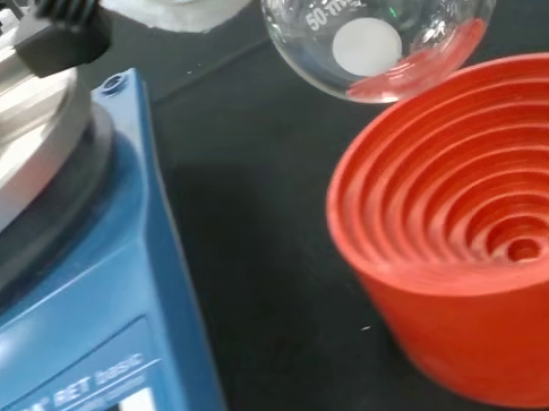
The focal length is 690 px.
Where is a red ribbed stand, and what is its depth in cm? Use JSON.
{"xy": [487, 227], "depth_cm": 22.4}
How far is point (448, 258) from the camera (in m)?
0.21
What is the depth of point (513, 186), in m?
0.22
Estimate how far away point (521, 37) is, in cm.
31.6
